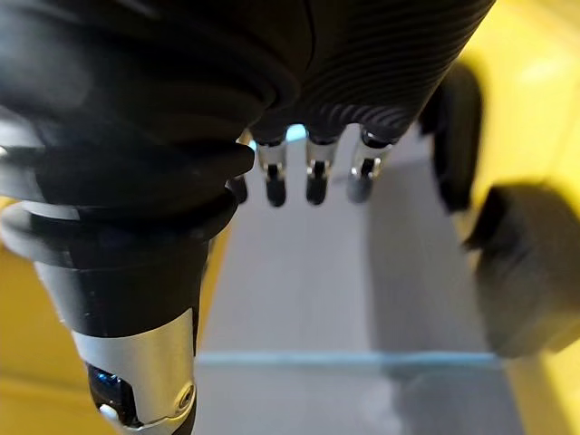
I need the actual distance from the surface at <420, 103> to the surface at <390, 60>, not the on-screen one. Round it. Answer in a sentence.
They're about 0.02 m apart.
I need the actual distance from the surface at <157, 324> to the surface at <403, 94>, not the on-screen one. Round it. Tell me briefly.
~0.10 m
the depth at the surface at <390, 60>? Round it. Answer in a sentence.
The depth is 0.07 m.
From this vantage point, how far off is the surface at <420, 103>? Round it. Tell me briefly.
Roughly 0.08 m.
